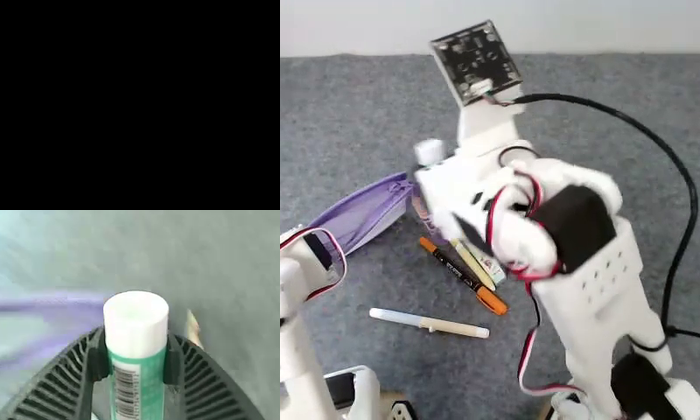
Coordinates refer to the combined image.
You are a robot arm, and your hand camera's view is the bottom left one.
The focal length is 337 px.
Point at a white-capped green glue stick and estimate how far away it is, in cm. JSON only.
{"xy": [134, 365], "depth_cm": 11.3}
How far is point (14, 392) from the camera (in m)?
0.366
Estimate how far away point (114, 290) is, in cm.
40.3
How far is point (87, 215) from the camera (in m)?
0.453
